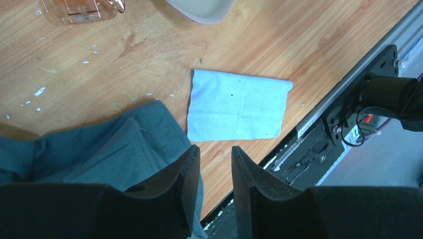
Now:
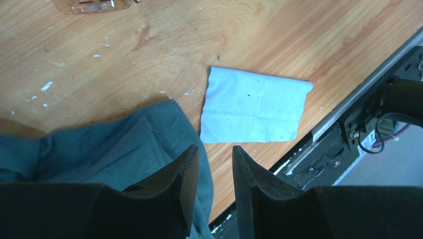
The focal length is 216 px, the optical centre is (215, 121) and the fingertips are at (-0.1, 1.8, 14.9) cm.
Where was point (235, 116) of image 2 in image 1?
[220, 115]
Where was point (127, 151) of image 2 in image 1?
[117, 148]
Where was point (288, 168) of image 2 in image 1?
[275, 164]
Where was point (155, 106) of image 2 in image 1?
[142, 107]
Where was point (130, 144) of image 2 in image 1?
[119, 142]
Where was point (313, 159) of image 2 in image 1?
[299, 154]
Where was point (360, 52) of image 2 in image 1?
[336, 51]
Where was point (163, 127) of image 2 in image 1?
[151, 127]
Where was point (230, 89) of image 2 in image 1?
[213, 90]
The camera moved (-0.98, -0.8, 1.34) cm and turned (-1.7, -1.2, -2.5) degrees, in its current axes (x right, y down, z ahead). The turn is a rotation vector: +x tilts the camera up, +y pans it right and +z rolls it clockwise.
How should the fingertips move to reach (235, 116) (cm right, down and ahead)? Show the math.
In image 1: (220, 115)
Lens distortion: small
Corrected for the turn = (220, 115) rotated by (1.7, 1.2, 2.5) degrees = (225, 109)
Disparity in x = 225 - 235 = -10 px
Pixels from centre = 225 - 215 = 10 px
Depth = (focal length · move right - pixels from centre · move ahead) / disparity = (216 · (-0.98) - 10 · 1.34) / (-10) = (-211.68 - 13.4) / (-10) = -225.08 / (-10) = 22.5 cm
Right of the camera = (x - centre x) · depth / focal length = (235 - 215) · 22.5 / 216 = 2.1 cm
Down from the camera = (y - centre y) · depth / focal length = (116 - 121) · 22.5 / 216 = -0.5 cm
Offset = (right, down, depth) - fingertips = (2.1, -0.5, 22.5) - (-0.1, 1.8, 14.9) = (2.2, -2.3, 7.6) cm
Between the fingers? no
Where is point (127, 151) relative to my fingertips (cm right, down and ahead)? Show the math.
In image 1: (117, 148)
Lens distortion: small
Corrected for the turn = (117, 148) rotated by (1.7, 1.2, 2.5) degrees = (122, 137)
Disparity in y = 137 - 151 = -14 px
Pixels from centre = 137 - 121 = 16 px
Depth = (focal length · move down - pixels from centre · move ahead) / disparity = (216 · (-0.8) - 16 · 1.34) / (-14) = (-172.8 - 21.44) / (-14) = -194.24 / (-14) = 13.9 cm
Right of the camera = (x - centre x) · depth / focal length = (127 - 215) · 13.9 / 216 = -5.7 cm
Down from the camera = (y - centre y) · depth / focal length = (151 - 121) · 13.9 / 216 = 1.9 cm
Offset = (right, down, depth) - fingertips = (-5.7, 1.9, 13.9) - (-0.1, 1.8, 14.9) = (-5.6, 0.1, -1.0) cm
Between the fingers? no
